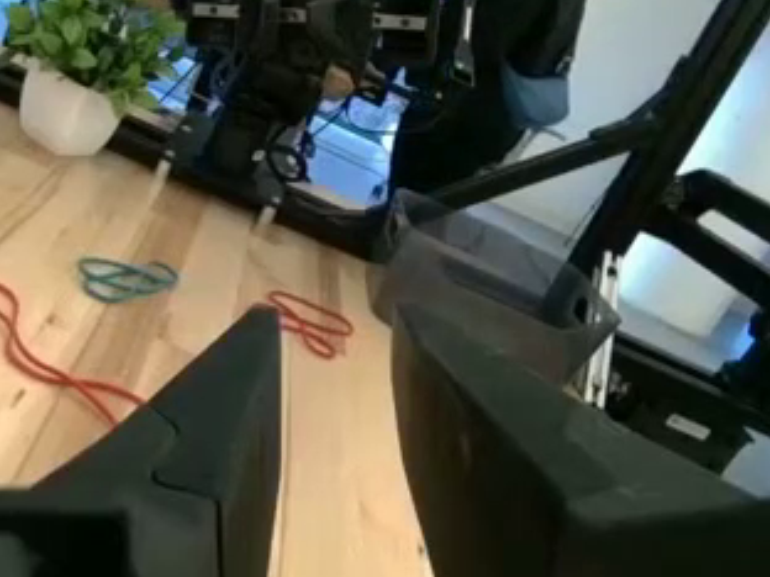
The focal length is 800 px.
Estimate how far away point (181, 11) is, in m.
0.65
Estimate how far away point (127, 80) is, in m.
0.65
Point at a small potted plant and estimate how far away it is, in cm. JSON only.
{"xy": [87, 38], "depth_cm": 63.4}
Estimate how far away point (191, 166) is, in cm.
75.4
